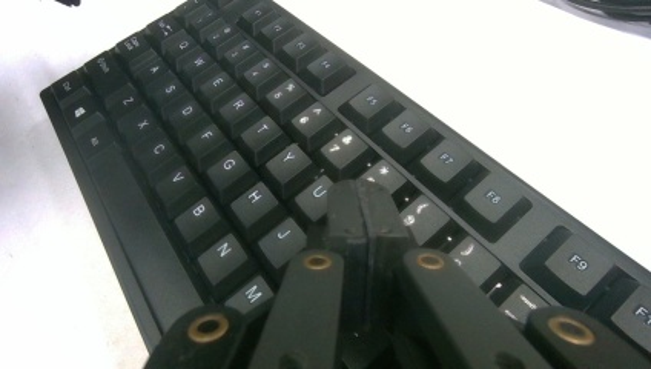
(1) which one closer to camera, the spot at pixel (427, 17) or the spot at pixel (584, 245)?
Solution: The spot at pixel (584, 245)
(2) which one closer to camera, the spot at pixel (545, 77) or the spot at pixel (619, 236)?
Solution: The spot at pixel (619, 236)
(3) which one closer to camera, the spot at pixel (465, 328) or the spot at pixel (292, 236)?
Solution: The spot at pixel (465, 328)
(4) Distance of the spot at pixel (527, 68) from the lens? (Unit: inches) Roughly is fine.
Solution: 6 inches
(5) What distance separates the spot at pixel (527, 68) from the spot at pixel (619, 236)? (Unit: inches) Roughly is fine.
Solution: 3 inches
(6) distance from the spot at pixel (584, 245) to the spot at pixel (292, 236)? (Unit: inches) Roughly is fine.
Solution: 3 inches
